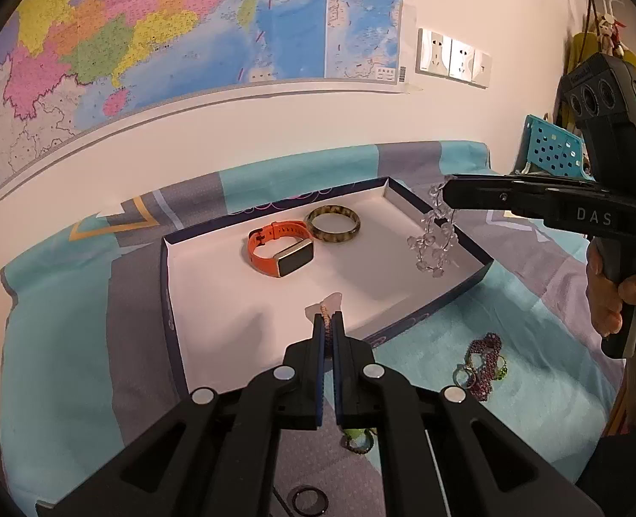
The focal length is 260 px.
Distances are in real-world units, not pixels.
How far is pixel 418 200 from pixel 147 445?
1.099 ft

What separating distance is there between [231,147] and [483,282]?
0.350 m

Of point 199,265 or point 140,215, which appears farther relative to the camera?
point 140,215

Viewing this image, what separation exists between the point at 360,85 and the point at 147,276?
1.261 ft

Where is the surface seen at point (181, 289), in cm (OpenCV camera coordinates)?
(-13.4, 3.1, 23.1)

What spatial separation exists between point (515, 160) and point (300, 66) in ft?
2.717

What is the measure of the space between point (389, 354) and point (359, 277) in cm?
8.2

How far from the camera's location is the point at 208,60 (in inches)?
8.78

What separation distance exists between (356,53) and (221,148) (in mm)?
238

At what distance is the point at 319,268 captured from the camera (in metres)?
0.255

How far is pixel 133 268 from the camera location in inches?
9.68

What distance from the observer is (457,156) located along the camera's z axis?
49.2 cm

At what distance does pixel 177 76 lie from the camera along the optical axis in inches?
8.61

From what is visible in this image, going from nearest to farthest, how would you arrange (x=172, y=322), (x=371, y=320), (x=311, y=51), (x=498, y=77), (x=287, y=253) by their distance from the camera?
(x=172, y=322), (x=371, y=320), (x=287, y=253), (x=311, y=51), (x=498, y=77)

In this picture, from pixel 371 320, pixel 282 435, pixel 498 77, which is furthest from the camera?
pixel 498 77

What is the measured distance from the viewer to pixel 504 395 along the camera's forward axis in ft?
0.504

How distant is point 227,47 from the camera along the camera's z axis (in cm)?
22.2

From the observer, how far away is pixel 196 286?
234mm

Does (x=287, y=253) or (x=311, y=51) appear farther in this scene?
(x=311, y=51)

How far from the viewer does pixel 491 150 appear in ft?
1.890

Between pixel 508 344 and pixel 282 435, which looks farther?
pixel 508 344

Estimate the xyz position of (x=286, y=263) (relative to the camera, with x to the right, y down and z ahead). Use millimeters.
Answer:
(-29, 5, 238)

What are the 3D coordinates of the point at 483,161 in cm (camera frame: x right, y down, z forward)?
(41.5, -24.3, 52.8)
